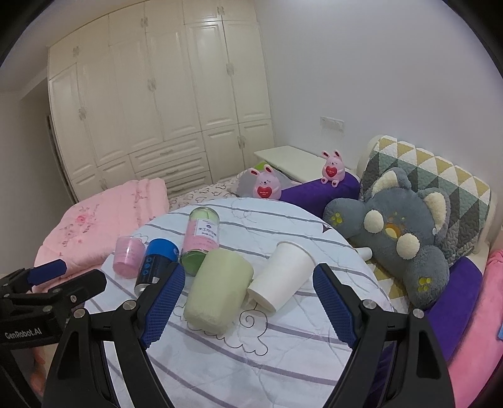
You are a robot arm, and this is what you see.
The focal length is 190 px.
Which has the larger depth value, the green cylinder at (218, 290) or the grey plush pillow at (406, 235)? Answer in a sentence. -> Ranking the green cylinder at (218, 290) and the grey plush pillow at (406, 235) by depth, the farther comes out as the grey plush pillow.
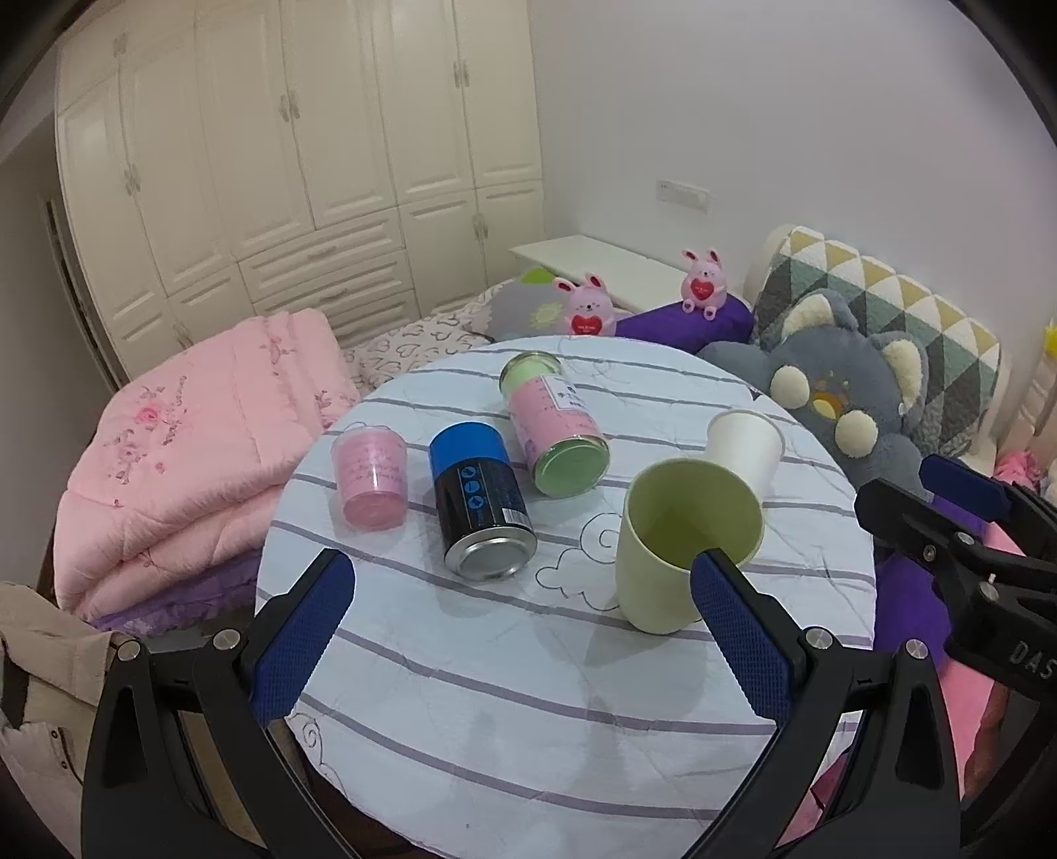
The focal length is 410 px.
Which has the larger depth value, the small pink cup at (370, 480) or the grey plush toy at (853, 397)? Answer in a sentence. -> Ranking the small pink cup at (370, 480) and the grey plush toy at (853, 397) by depth, the farther comes out as the grey plush toy.
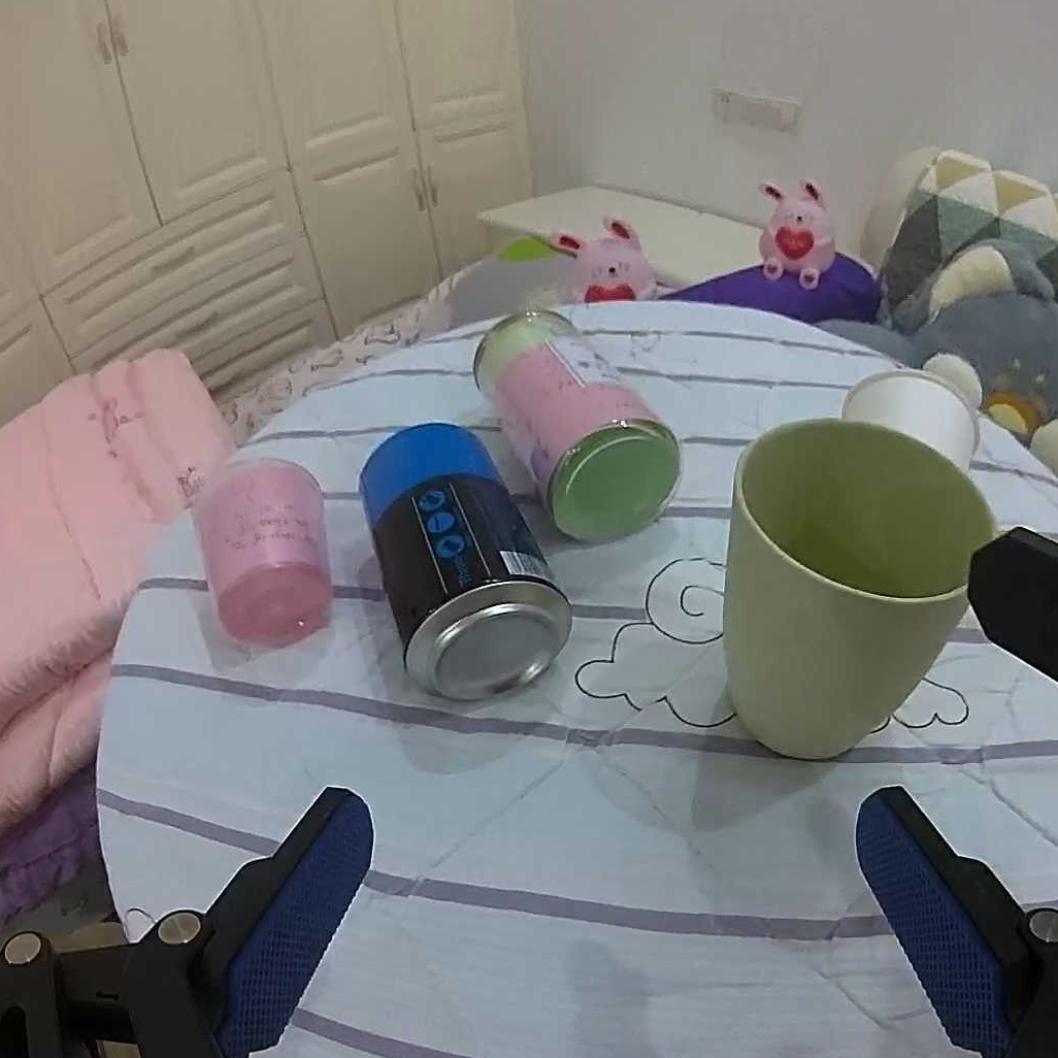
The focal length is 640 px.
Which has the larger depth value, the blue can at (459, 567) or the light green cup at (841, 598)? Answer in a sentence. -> Ranking the blue can at (459, 567) and the light green cup at (841, 598) by depth, the farther comes out as the blue can.
